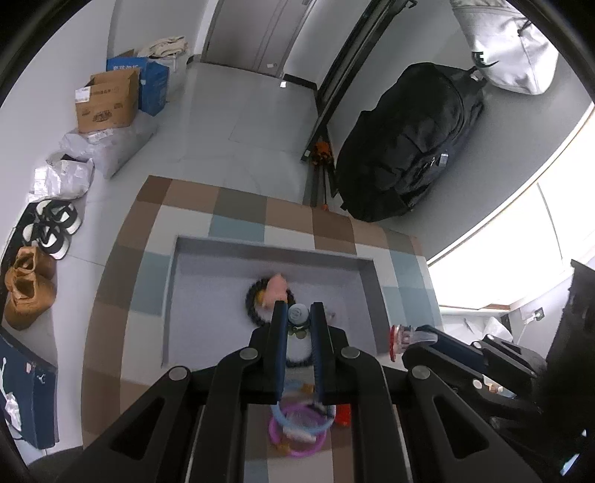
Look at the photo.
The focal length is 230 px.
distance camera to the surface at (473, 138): 333 millimeters
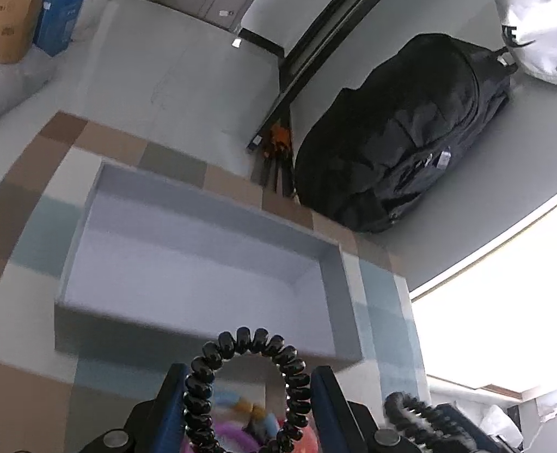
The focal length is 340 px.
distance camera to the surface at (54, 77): 887 millimeters
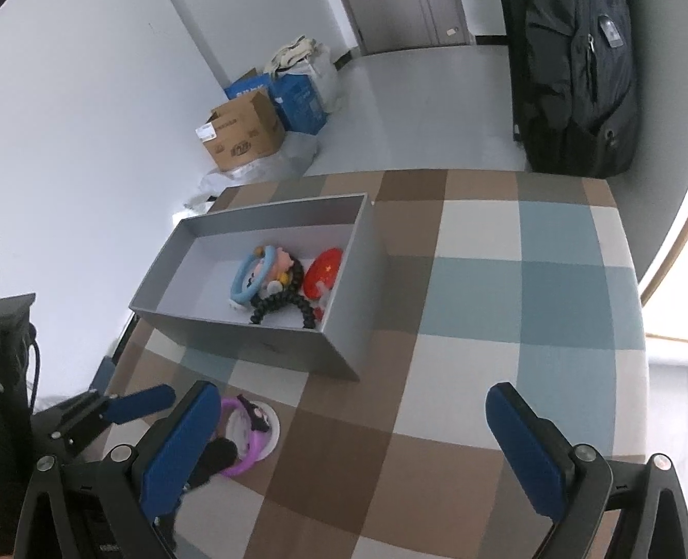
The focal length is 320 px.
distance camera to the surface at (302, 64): 1167 millimeters
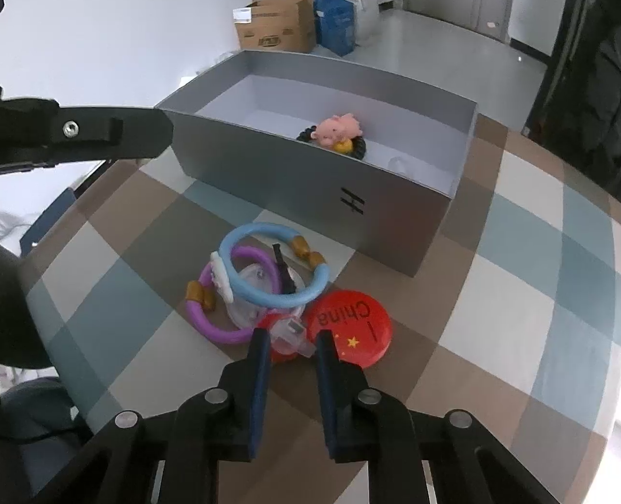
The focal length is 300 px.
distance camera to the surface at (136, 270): 166 millimeters
